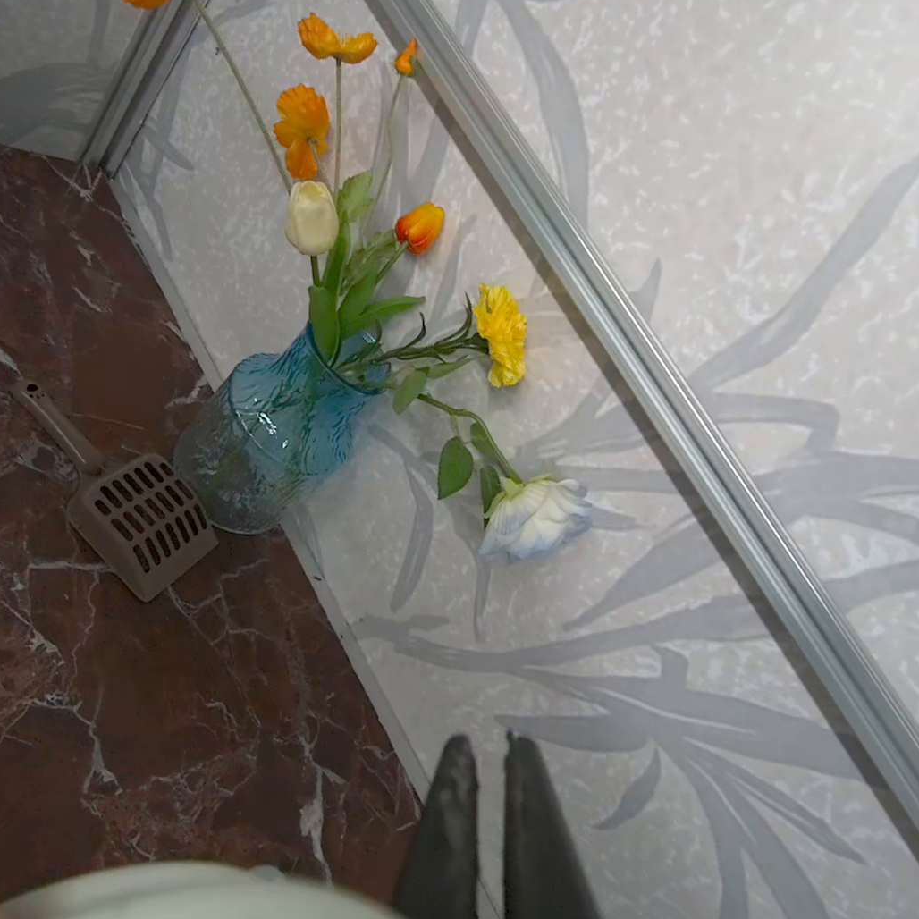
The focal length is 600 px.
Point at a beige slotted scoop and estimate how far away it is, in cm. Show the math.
Position in the image: (133, 510)
Endpoints: (18, 382), (187, 569)
Size in the image = √((187 − 18)² + (569 − 382)²) = 252 px
Physical size ≈ 19.7 cm
Distance from the camera = focal length × physical size / size in the image = 600 × 19.7 / 252 = 46.9 cm
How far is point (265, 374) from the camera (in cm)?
51.5
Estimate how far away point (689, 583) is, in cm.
46.3
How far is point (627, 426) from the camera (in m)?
0.47
